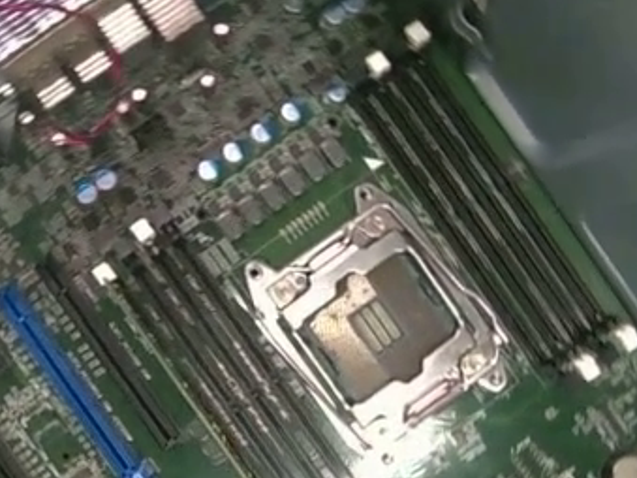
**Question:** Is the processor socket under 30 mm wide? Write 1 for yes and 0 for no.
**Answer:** 0

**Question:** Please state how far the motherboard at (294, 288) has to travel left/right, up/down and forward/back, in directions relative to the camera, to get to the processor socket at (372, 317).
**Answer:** right: 34 mm, then down: 12 mm, then forward: 5 mm

